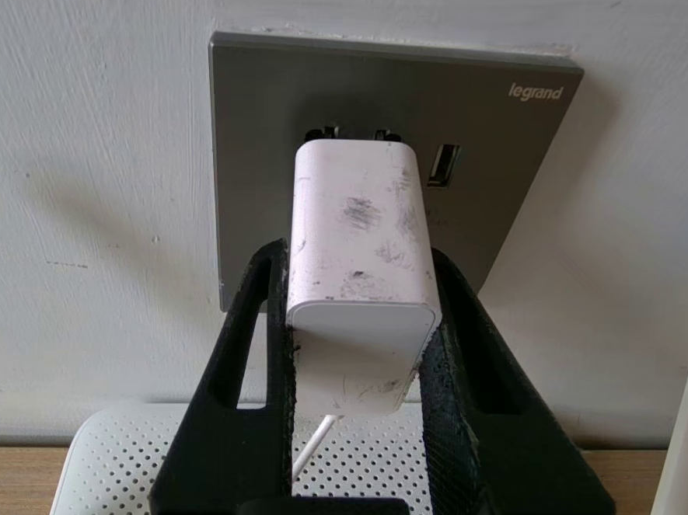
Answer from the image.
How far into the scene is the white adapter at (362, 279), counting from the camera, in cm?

9.8 cm, roughly.

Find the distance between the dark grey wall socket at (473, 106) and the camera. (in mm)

I'd estimate 123 mm.

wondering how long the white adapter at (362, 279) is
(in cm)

It measures roughly 6.5 cm.

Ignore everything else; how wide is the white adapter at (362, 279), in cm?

2.9 cm, roughly.

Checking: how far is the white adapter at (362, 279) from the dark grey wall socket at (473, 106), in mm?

About 57 mm apart.

